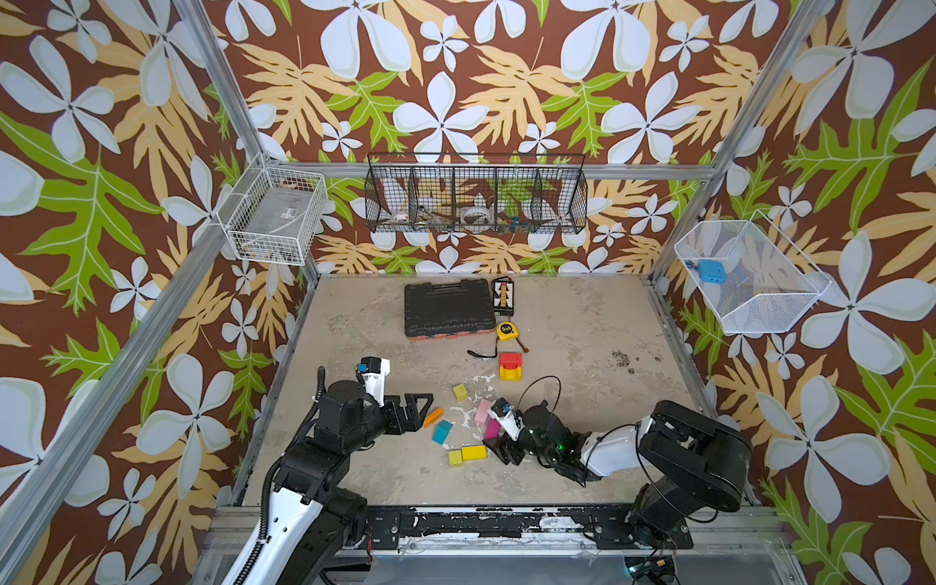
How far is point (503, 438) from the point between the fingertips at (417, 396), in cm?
21.8
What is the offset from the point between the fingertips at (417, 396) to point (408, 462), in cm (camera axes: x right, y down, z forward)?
-3.7, 18.4, 11.0
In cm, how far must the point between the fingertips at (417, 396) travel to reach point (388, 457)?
22.3
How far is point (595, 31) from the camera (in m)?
0.723
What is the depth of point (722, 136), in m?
0.901
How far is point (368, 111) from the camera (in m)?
0.844
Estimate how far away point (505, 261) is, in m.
1.229
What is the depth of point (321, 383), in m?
0.547
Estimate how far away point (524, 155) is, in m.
0.931
